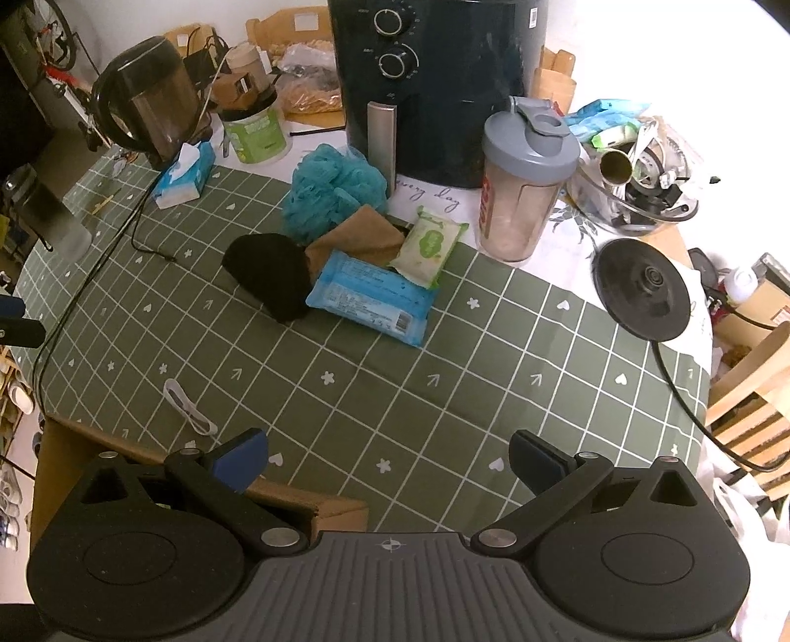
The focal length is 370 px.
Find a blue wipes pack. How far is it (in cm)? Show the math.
Location: (363, 293)
Edges: (319, 276), (426, 317)
Size in pixels = √((426 − 319)² + (317 − 276)²) = 115 px
Physical size ≈ 11.9 cm
Distance from the camera = focal length × physical size ÷ size in pixels = 370 × 11.9 ÷ 115 = 38.3 cm
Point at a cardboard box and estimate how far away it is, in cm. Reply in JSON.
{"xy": [314, 511], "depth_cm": 16.5}
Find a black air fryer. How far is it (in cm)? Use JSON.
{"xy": [434, 65], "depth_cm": 29.4}
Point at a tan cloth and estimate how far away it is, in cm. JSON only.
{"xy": [366, 235], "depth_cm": 38.0}
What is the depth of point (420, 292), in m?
0.388
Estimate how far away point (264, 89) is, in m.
0.417
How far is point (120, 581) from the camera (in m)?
0.038
